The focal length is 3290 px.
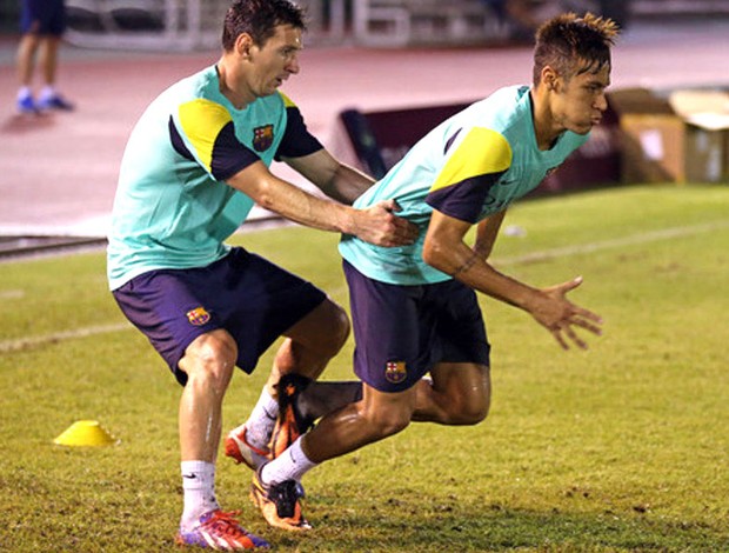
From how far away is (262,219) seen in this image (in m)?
28.9

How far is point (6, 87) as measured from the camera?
50812 mm

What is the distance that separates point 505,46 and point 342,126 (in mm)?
43198

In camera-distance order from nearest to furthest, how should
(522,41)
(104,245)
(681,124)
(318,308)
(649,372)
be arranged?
(318,308), (649,372), (104,245), (681,124), (522,41)

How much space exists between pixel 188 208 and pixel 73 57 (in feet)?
162

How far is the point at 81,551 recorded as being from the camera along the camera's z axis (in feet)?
37.7

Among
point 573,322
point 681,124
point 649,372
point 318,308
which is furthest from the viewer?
point 681,124

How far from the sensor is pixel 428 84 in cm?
5500

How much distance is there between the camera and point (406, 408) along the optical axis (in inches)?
470

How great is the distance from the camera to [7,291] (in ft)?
73.4

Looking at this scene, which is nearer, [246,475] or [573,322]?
[573,322]

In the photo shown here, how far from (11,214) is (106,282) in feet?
20.1

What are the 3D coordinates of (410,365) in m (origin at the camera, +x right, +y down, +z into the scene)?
(0.17, 0.32, 11.84)

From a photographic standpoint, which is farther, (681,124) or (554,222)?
(681,124)

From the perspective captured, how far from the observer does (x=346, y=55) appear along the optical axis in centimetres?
6631

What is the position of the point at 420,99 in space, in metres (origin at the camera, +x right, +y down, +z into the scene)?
(0.84, -2.66, 49.37)

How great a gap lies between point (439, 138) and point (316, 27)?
6217 cm

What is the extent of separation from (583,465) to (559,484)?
62 cm

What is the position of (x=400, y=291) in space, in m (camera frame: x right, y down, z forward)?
(0.13, 0.05, 11.84)

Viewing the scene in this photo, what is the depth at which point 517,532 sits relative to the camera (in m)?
12.1

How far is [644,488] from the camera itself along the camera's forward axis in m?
13.4

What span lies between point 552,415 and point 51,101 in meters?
27.0

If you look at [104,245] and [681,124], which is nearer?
[104,245]
